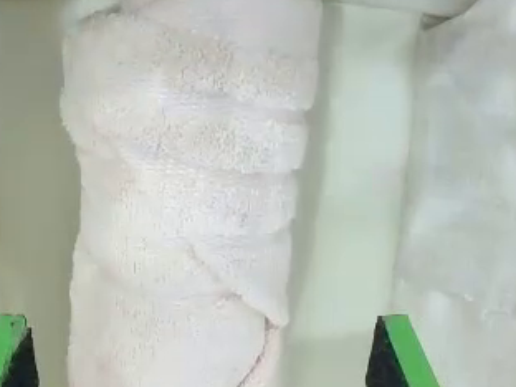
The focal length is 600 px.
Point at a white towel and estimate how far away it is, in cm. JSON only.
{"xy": [189, 83], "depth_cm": 15.1}
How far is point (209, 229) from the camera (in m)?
0.166
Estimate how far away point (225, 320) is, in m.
0.180
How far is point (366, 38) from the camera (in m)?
0.221
